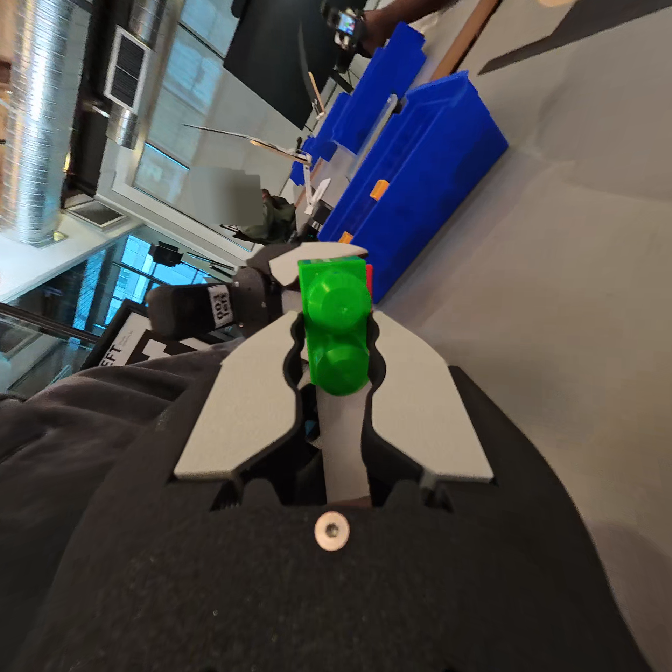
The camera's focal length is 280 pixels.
Relative to the camera, the green block at (336, 327) sits at a depth of 0.12 m.
The estimated distance from the green block at (336, 327) to point (22, 416) is 0.42 m.
Seen from the camera, point (35, 369) lies at a depth of 3.41 m.
A straight line from point (10, 384) to point (329, 50) would be 4.86 m long.
Between point (647, 309) and point (137, 196), the object deeper in the scene is point (137, 196).
From where the picture was taken, point (363, 367) is about 0.13 m away.
